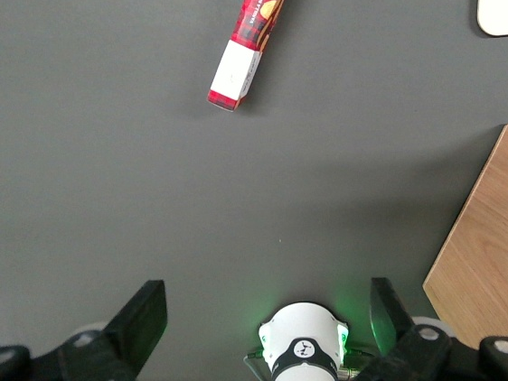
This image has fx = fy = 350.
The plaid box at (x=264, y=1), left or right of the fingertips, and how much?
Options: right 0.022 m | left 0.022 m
left 0.022 m
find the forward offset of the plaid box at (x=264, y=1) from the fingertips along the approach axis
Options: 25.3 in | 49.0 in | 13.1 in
13.1 in
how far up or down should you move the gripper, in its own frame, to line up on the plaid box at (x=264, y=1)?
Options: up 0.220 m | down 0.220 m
up 0.220 m
